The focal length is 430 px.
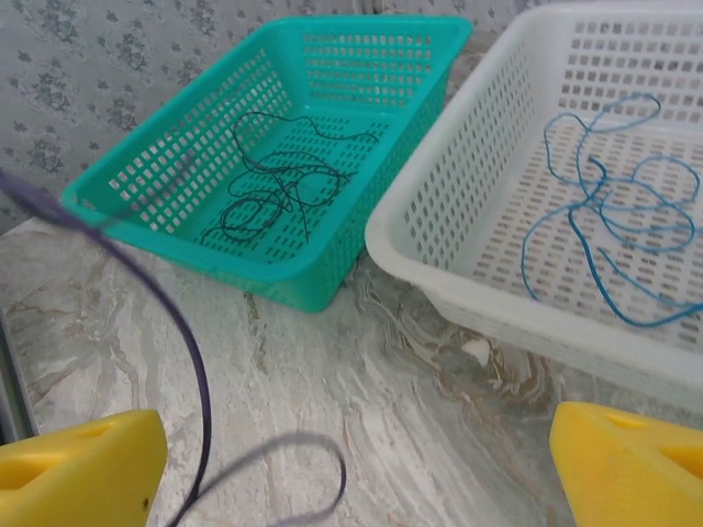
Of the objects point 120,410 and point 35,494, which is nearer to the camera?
point 35,494

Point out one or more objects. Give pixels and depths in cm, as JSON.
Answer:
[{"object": "veined marble tabletop", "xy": [330, 373], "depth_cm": 32.4}]

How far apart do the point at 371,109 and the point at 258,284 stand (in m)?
0.30

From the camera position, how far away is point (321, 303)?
34.8cm

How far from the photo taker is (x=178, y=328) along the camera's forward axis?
0.38 meters

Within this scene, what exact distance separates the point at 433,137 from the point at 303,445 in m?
0.23

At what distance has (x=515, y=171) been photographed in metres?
0.41

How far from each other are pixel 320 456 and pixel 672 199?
0.35 m

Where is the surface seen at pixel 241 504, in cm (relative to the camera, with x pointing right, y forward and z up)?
(-7.3, 27.8, -15.7)

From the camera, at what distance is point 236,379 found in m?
0.34

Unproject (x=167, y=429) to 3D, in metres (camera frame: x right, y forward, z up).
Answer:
(-0.140, 0.321, -0.125)

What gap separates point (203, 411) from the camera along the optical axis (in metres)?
0.33

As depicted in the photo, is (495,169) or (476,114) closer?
(476,114)

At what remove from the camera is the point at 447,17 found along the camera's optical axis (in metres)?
0.43

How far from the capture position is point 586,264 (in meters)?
0.33

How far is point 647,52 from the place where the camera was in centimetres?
38.1

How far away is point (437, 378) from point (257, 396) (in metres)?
0.14

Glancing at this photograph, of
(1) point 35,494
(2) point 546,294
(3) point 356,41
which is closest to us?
(1) point 35,494
